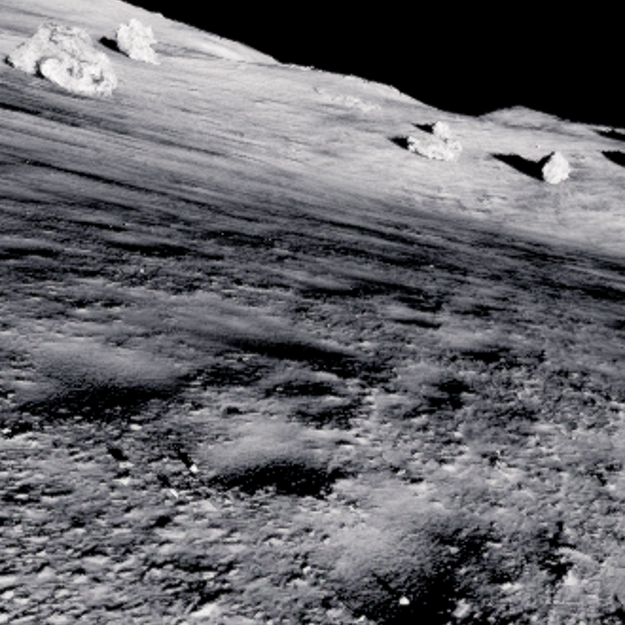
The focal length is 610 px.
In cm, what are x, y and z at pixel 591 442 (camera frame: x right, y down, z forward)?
(225, 105, 452)

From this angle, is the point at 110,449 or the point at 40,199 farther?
the point at 40,199

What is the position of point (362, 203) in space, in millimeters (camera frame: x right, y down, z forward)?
(2085, -4128, 23910)

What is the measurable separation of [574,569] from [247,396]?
2.27m

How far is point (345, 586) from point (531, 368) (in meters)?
4.34

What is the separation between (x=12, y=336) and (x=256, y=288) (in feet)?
9.70

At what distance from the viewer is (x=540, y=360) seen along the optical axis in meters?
6.59

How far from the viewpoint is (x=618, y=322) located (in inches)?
413

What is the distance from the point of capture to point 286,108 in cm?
4579

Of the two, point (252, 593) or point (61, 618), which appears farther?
point (252, 593)

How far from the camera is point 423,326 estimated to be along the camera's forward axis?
22.7ft

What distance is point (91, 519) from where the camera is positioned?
2.66 m

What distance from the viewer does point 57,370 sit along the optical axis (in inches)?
153

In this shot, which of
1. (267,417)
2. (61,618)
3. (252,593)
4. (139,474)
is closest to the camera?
(61,618)

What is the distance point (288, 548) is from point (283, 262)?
6.22 m

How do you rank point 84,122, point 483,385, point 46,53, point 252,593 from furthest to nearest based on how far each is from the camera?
point 46,53 → point 84,122 → point 483,385 → point 252,593

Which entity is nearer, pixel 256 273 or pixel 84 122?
pixel 256 273

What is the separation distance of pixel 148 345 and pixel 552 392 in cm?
362

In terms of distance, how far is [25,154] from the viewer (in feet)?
43.1

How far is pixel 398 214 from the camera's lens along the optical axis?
22.8 metres

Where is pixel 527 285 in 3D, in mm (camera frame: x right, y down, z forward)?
(4629, -580, 12520)

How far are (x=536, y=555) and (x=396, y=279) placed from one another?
22.3 feet

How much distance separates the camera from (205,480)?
10.1 ft
